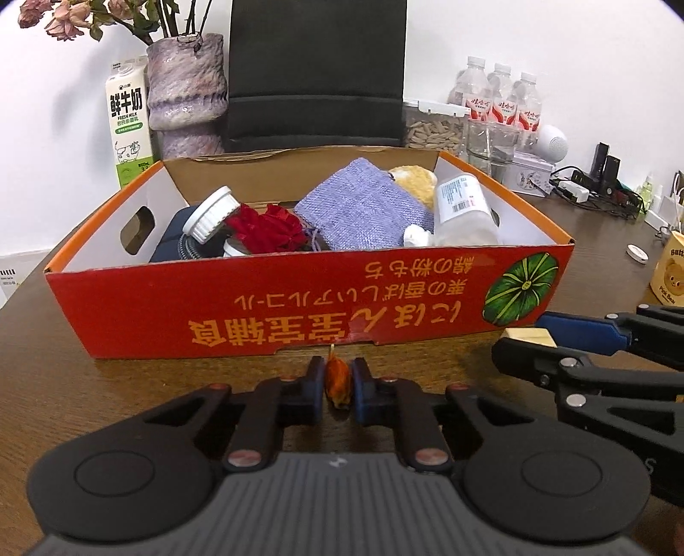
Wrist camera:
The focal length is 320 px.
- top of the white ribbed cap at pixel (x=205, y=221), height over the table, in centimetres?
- ~7.9 cm
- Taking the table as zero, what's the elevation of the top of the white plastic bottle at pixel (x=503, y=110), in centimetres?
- ~21.8 cm
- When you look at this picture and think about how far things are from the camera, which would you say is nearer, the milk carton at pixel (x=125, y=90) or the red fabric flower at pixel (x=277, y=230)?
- the red fabric flower
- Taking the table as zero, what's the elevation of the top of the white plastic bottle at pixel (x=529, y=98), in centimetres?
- ~21.6 cm
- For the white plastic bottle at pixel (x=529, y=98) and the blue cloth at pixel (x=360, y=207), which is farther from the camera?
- the white plastic bottle
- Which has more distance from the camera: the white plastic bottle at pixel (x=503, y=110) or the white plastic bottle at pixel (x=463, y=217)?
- the white plastic bottle at pixel (x=503, y=110)
